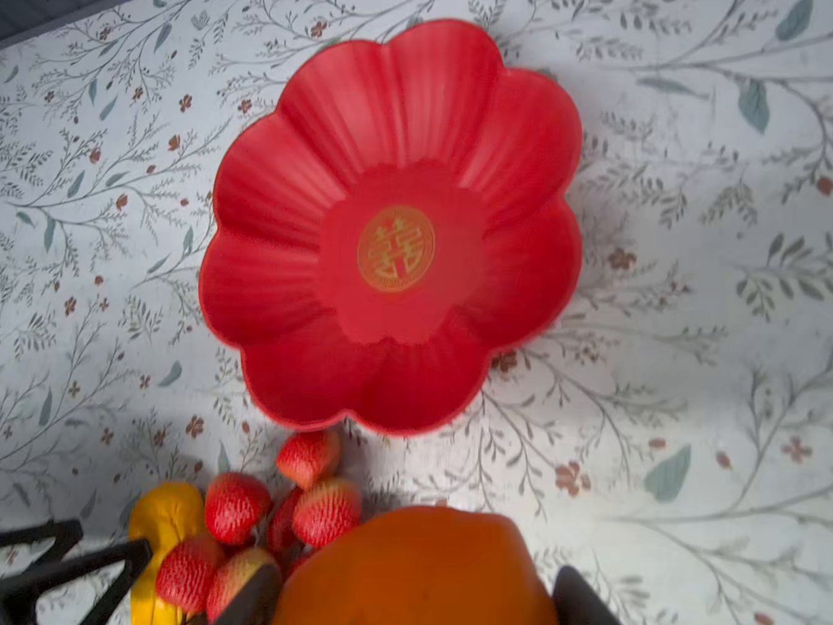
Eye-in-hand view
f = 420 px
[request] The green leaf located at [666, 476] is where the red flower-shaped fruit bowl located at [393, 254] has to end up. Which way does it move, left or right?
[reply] right
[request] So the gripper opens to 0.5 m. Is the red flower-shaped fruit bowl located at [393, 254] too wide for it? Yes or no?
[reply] no
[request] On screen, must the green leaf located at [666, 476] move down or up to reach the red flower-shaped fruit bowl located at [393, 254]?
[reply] up
